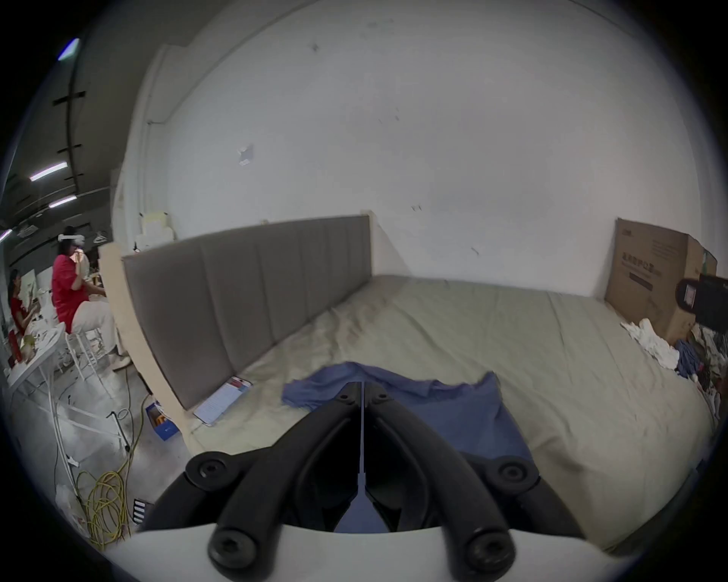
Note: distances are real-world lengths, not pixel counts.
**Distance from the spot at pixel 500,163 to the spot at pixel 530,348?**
about 91.5 cm

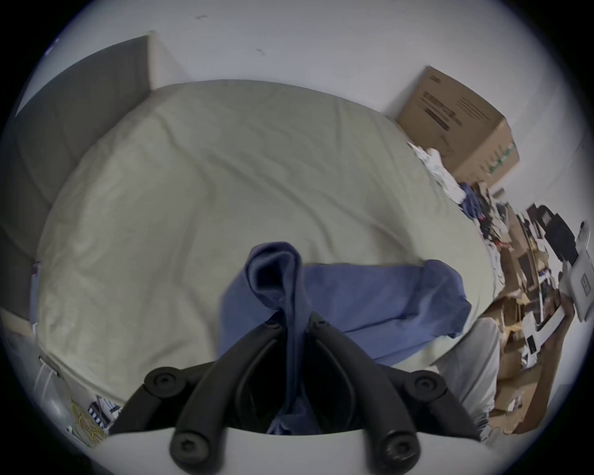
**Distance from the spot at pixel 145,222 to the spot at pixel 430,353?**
about 59.5 cm

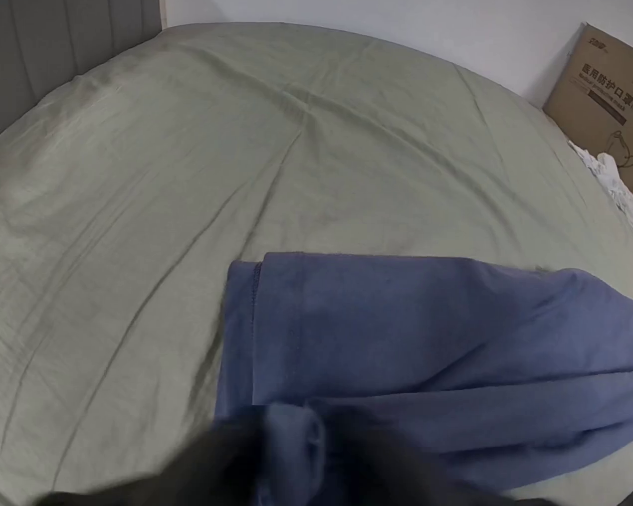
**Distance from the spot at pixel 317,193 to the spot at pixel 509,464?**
about 24.1 cm

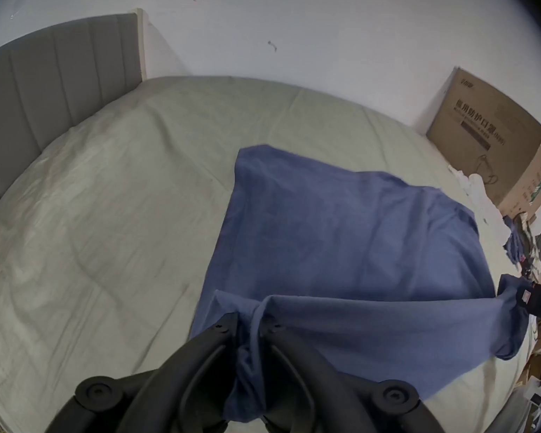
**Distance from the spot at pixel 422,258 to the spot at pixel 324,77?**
about 85.6 cm

